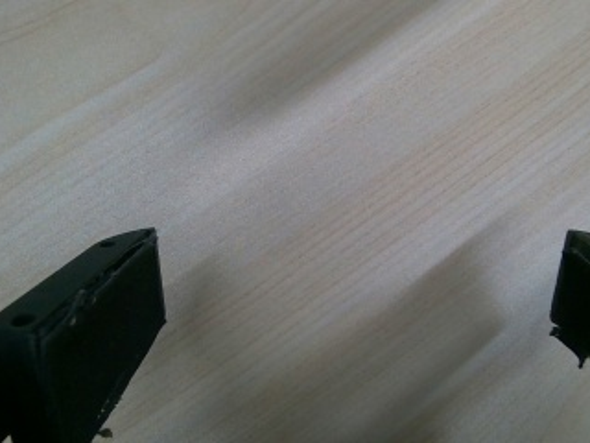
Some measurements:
Has the surface at column 498, row 216 got more than 0.063 metres of space between it and the camera?
yes
distance from the surface at column 360, row 163 to the surface at column 506, row 165 in metres? Roughly is fine.
approximately 0.04 metres
How far are the surface at column 54, row 277 and the surface at column 460, row 349 from each other in metres? Roughly is fine.
approximately 0.10 metres
Estimate the distance that separates the surface at column 39, row 216 and the surface at column 402, row 285. Answer in metres. Roughly is fine.
approximately 0.11 metres
What's the distance to the surface at column 39, row 216 from the camera position in metres? Roughly is fine.
approximately 0.12 metres
what depth is the surface at column 54, row 277 at
Answer in metres. Roughly is fine.
approximately 0.07 metres
Give me the range from the camera to the surface at column 506, row 165. Answer in metres. Roughly is fine.
approximately 0.12 metres
Estimate depth: the surface at column 402, row 285. Answer in metres. Roughly is fine.
approximately 0.11 metres
